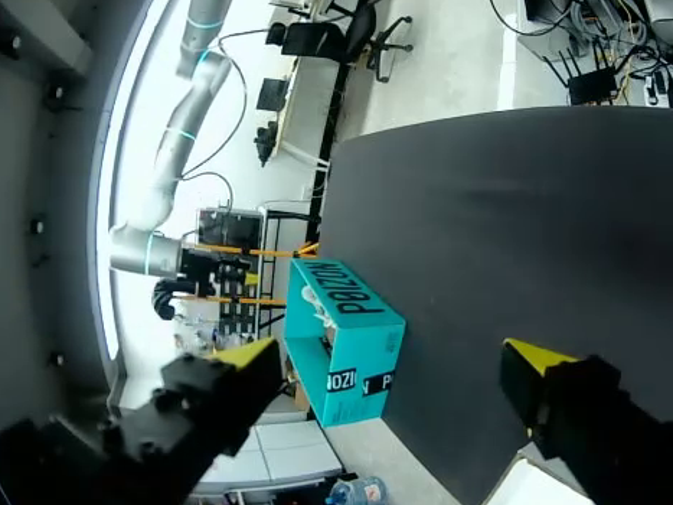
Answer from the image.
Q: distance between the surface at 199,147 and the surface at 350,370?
About 299 centimetres.
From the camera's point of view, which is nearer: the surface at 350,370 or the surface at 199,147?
The surface at 350,370.
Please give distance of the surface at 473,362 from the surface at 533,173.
About 31 centimetres.
